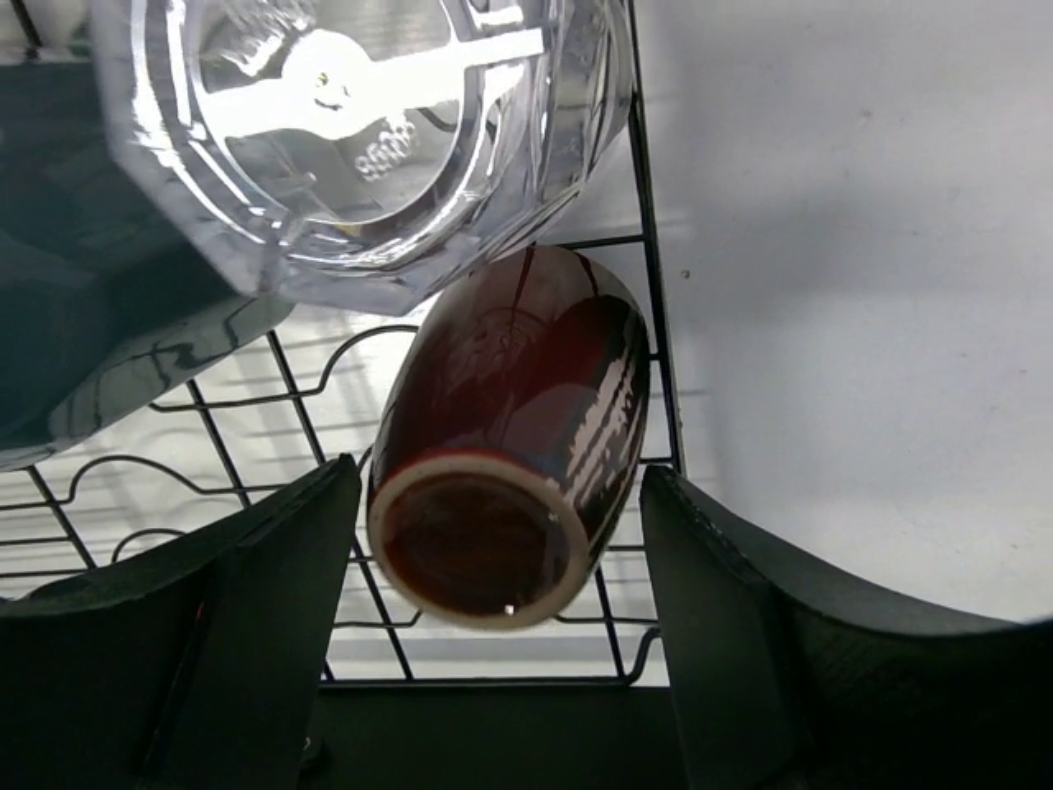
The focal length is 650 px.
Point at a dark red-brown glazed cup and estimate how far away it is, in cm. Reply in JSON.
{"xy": [514, 423], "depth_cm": 11.5}
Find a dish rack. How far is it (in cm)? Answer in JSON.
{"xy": [191, 445], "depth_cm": 26.5}
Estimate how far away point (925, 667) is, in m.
0.05
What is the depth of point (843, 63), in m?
0.17
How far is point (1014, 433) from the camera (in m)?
0.21
